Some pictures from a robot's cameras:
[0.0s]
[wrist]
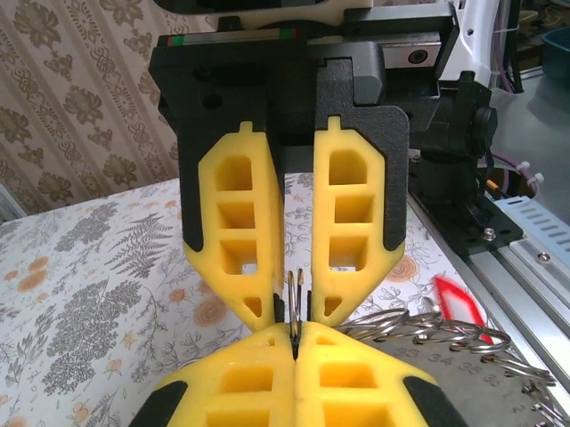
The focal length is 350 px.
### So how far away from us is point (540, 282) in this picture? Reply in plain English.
In camera coordinates, point (540, 282) has a depth of 311 mm.

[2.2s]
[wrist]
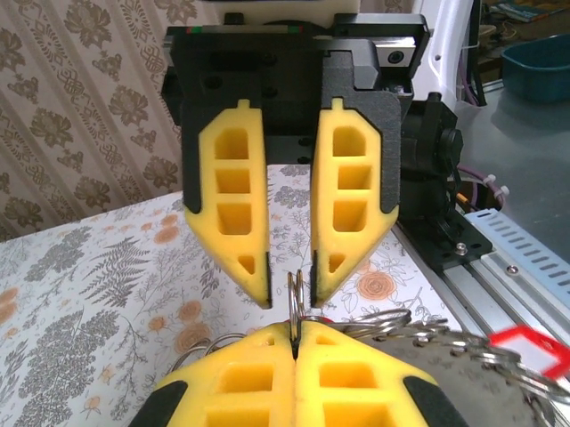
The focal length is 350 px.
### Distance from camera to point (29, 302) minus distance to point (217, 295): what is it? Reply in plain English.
The camera's distance to point (29, 302) is greater than its distance to point (217, 295) by 67 mm.

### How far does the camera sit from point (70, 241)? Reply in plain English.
Relative to the camera, point (70, 241) sits at a depth of 585 mm.

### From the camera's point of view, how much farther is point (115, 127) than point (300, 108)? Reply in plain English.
The offset in depth of point (115, 127) relative to point (300, 108) is 478 mm.

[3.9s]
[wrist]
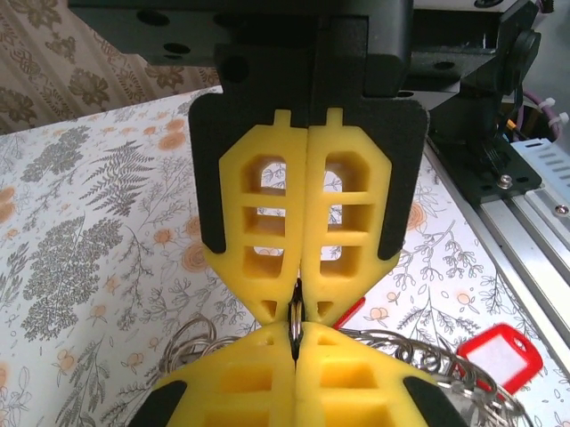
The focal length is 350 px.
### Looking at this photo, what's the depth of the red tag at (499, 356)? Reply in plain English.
The camera depth at the red tag at (499, 356) is 240 mm.

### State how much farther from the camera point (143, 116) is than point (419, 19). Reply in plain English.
The front-to-back separation from point (419, 19) back to point (143, 116) is 458 mm.

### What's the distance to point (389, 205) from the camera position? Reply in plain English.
The camera is separated from point (389, 205) by 84 mm.

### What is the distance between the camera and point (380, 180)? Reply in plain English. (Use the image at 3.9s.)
The distance from the camera to point (380, 180) comes out to 81 mm.

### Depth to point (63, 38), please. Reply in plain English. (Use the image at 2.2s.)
From the look of it, point (63, 38) is 532 mm from the camera.

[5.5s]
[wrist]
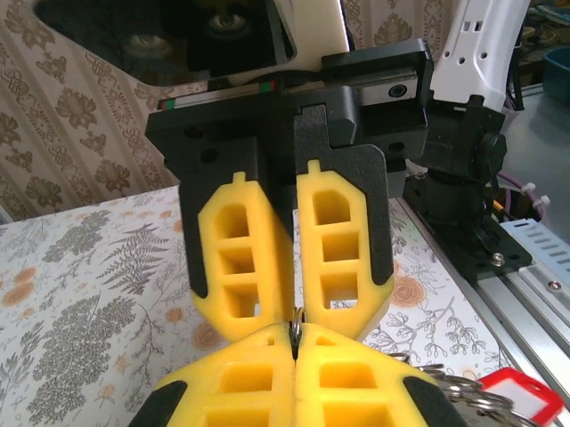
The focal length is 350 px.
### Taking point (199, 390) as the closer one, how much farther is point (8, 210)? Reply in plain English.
Measured from the camera, point (8, 210) sits behind point (199, 390) by 628 mm.

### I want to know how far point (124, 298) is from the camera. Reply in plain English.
The picture puts point (124, 298) at a depth of 420 mm.

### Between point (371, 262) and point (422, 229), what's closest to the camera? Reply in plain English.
Of point (371, 262) and point (422, 229), the shallower in depth is point (371, 262).

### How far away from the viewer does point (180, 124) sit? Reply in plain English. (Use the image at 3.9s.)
Along the camera's viewing axis, point (180, 124) is 513 mm out.

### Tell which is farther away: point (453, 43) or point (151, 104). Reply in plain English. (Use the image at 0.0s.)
Given point (453, 43) and point (151, 104), the farther one from the lens is point (151, 104).

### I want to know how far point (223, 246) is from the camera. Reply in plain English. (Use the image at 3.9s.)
The picture puts point (223, 246) at a depth of 88 mm.

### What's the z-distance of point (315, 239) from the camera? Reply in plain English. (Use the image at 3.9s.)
The distance from the camera to point (315, 239) comes out to 87 mm.

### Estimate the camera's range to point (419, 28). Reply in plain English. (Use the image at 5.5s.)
The depth of point (419, 28) is 562 mm.

